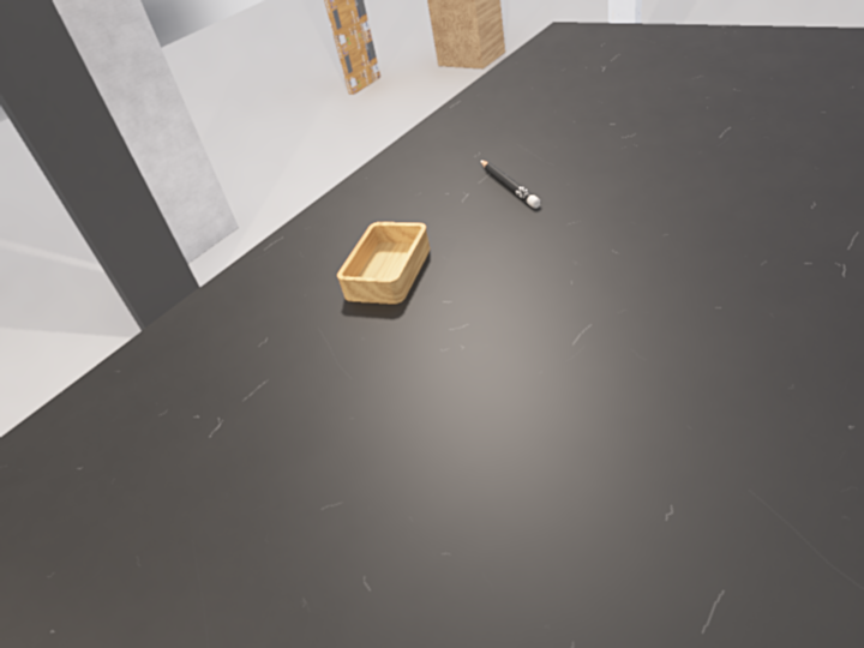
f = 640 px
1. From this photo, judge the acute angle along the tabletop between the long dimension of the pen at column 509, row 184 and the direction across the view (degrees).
66°
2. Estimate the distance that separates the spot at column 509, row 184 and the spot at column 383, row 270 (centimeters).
14.3cm
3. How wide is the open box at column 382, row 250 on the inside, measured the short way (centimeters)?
4.2cm
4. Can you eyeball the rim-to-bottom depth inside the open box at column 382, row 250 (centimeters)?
1.7cm
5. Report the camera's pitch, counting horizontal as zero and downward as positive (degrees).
40°
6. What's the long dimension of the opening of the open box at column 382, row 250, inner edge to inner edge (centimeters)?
6.8cm
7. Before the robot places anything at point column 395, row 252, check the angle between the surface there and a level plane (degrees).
0°
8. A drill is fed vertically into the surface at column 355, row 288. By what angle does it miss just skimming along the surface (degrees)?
0°
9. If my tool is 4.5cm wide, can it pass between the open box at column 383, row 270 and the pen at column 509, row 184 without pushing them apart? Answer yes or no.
Yes
